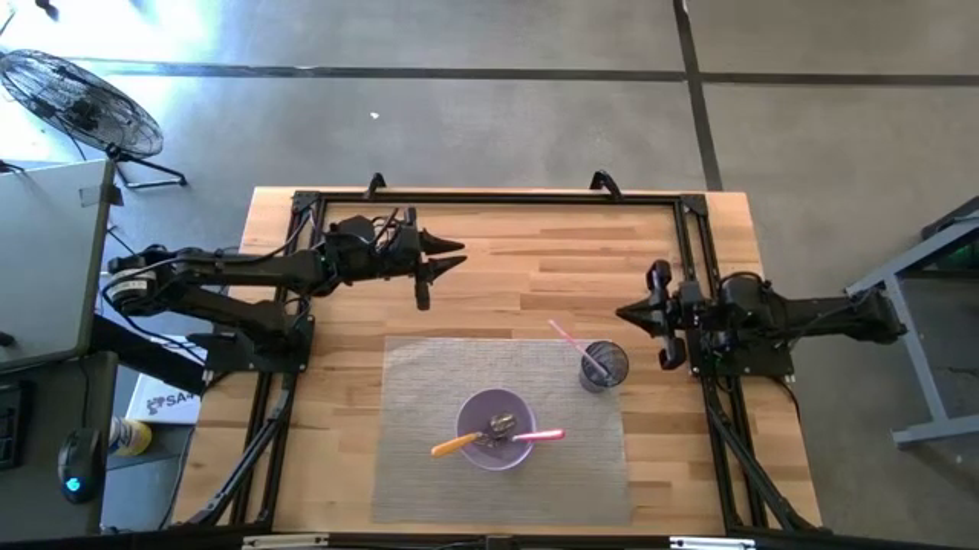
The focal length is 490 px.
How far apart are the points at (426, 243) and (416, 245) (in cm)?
7.4
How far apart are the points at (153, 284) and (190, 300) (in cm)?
7.1
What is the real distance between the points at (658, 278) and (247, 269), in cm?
68.2
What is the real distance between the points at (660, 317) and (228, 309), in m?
0.729
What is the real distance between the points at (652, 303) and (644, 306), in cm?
1.4
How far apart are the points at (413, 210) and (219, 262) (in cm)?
31.5
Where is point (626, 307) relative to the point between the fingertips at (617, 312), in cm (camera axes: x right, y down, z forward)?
1.5, -0.8, -0.4
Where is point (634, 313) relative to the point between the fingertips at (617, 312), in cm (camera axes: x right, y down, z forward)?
2.6, 0.2, -1.1
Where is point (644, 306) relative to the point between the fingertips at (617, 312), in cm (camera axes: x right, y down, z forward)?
4.6, -1.1, -0.6
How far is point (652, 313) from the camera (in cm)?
82.4
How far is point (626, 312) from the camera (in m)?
0.833
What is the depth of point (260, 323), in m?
0.886
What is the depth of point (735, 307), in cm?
77.1
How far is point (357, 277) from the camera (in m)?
0.822
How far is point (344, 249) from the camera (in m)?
0.738
